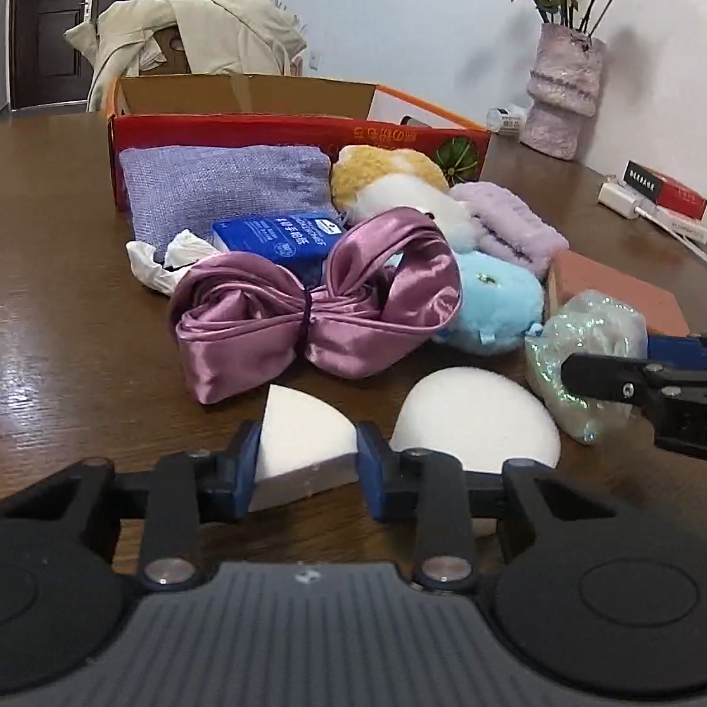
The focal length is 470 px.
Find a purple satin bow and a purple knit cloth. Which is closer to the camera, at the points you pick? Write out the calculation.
Purple satin bow: at (313, 299), depth ≈ 20.1 cm
Purple knit cloth: at (218, 185), depth ≈ 28.5 cm
Comparison: 20.1 < 28.5
Closer to the camera: purple satin bow
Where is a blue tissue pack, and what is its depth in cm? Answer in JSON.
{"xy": [281, 236], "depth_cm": 25.3}
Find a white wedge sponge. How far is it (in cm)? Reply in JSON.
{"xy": [300, 445], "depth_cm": 15.2}
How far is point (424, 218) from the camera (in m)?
0.193
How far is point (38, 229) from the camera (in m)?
0.287
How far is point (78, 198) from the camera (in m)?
0.333
